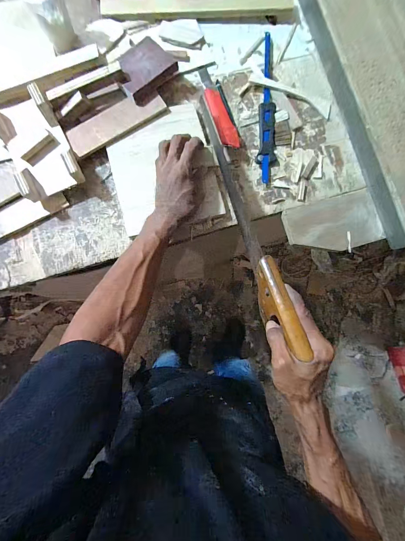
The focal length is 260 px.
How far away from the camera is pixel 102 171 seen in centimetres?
47.2

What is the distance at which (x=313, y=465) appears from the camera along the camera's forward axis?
1.033 ft

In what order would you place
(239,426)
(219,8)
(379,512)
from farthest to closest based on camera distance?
(379,512) > (219,8) > (239,426)

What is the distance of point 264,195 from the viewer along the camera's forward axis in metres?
0.49

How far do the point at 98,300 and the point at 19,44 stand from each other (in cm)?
53.9

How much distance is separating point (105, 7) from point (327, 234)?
599 millimetres

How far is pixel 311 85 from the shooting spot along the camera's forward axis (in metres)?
0.53

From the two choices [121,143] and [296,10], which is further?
[296,10]

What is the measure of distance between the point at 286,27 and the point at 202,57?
189 millimetres

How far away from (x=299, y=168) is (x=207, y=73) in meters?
0.26

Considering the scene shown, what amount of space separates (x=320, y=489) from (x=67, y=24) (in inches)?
30.86

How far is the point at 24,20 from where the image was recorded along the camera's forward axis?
1.614 feet

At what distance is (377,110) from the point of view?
1.667 ft

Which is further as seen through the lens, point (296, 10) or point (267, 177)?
point (296, 10)

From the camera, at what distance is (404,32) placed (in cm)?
51.5

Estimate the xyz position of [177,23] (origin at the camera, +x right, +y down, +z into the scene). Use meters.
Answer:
(-0.048, -0.476, 0.512)

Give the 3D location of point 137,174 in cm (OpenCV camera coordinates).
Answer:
(-11.5, -16.9, 46.5)

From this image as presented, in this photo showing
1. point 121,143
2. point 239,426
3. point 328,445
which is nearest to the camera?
point 328,445

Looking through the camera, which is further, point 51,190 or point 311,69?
point 311,69

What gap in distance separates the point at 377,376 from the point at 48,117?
1637mm

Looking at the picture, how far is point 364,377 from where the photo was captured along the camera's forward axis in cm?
131.5

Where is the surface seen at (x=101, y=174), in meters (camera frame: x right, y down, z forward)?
(-0.180, -0.171, 0.471)

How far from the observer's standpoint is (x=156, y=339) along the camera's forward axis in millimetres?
1277
